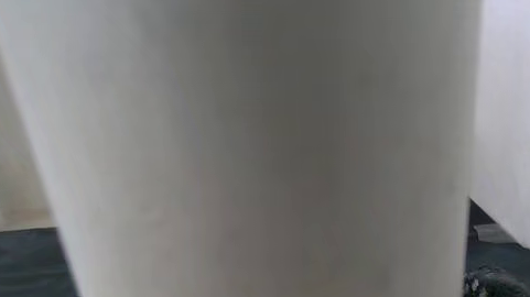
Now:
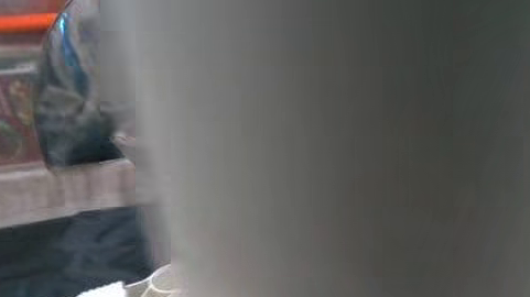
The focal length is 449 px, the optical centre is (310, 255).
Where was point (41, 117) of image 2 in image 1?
hidden
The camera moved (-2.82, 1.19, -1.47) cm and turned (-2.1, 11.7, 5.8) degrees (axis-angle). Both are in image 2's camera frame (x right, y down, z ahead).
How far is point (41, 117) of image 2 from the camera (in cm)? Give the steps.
Match in image 1: hidden, so can't triangulate
Depth ~ 85.0 cm
